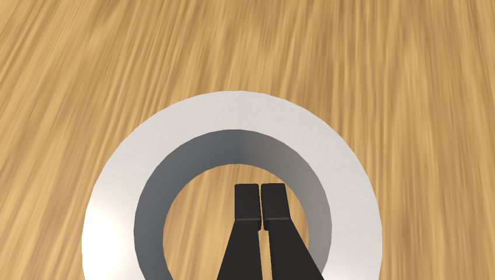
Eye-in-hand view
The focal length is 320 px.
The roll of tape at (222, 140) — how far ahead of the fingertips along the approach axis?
Approx. 2.2 centimeters
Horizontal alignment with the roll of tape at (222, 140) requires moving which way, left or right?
Left
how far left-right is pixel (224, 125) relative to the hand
1.4 centimeters left
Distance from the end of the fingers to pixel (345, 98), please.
Approx. 9.5 centimeters
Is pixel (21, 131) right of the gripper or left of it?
Left
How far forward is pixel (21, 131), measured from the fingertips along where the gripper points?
Approx. 6.1 centimeters
